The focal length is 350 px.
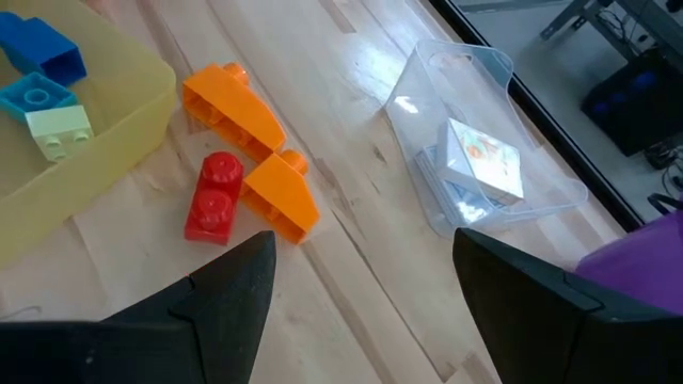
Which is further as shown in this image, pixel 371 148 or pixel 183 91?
pixel 371 148

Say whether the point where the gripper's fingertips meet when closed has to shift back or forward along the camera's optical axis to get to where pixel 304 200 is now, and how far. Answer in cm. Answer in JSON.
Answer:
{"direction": "forward", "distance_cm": 16.2}

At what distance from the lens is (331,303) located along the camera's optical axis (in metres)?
0.273

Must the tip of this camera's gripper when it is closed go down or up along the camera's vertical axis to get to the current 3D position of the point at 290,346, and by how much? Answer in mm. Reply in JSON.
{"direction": "down", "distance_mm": 93}

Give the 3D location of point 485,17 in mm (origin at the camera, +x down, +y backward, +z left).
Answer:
(-1286, -2578, -1085)

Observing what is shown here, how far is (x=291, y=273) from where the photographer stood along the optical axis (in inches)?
10.74

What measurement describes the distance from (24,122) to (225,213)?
155mm

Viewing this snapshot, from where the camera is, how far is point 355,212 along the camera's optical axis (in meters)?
0.320

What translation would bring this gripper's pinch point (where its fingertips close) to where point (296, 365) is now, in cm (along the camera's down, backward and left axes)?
(10.5, -13.4, 4.1)

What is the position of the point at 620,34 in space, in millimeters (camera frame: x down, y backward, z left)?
(-1199, -2664, -2173)

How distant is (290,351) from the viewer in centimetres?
24.6

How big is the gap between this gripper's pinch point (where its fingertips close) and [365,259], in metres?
0.197

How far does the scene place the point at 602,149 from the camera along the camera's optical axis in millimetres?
2288

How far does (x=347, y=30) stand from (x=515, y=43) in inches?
103.58

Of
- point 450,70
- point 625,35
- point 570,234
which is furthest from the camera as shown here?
point 625,35

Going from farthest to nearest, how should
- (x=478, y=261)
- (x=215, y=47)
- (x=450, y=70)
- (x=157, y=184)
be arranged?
(x=450, y=70), (x=215, y=47), (x=157, y=184), (x=478, y=261)

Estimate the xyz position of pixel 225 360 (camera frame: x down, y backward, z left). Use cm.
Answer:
(3.5, -7.1, 2.3)

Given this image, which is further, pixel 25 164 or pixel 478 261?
pixel 25 164

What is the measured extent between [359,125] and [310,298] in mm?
189

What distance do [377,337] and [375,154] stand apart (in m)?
0.177

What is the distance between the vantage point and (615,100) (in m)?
2.345

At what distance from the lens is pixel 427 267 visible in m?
0.320

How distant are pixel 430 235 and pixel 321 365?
0.519ft

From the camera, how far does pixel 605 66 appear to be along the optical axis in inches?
113.81

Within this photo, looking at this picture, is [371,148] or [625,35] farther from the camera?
[625,35]

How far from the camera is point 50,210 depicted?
0.214m

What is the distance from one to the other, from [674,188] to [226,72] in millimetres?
3169
